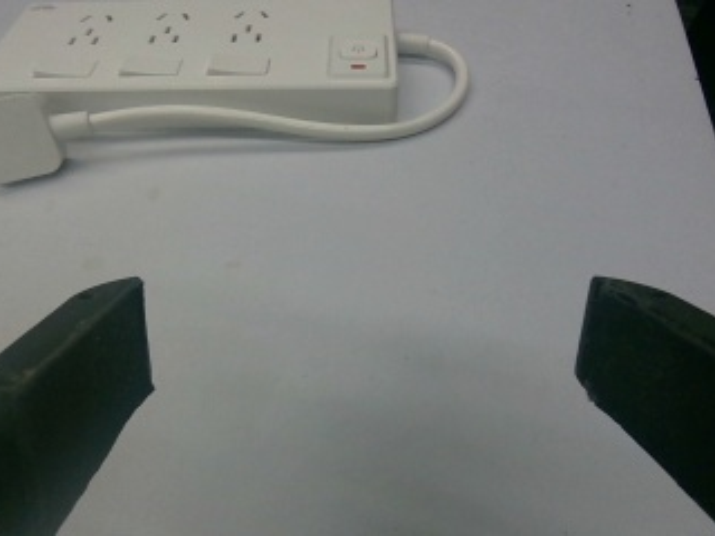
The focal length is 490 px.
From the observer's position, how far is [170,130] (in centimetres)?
24.1

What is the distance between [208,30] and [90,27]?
68mm

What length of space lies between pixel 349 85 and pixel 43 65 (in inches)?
6.18

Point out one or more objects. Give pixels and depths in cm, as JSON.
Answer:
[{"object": "strip", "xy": [179, 56], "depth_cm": 23.7}, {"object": "plug", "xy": [10, 137], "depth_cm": 20.3}]

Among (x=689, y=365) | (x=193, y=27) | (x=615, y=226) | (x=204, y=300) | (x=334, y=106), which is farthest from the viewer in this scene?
(x=193, y=27)

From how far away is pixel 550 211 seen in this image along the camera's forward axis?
213mm

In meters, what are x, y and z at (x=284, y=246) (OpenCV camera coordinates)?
(-0.030, -0.009, 0.199)

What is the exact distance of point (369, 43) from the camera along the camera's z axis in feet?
0.78

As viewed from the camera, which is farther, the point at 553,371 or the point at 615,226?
the point at 615,226

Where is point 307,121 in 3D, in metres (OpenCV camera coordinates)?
(-0.024, -0.069, 0.228)

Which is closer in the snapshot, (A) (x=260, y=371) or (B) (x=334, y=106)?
(A) (x=260, y=371)

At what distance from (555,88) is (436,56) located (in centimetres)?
6.4

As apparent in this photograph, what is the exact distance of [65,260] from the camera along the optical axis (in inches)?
7.58

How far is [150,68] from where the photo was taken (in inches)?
9.06

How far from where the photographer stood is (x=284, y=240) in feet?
0.66

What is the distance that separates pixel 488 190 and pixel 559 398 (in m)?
0.10

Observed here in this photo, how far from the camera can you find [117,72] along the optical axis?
22.9 centimetres

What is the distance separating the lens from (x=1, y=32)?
0.30m
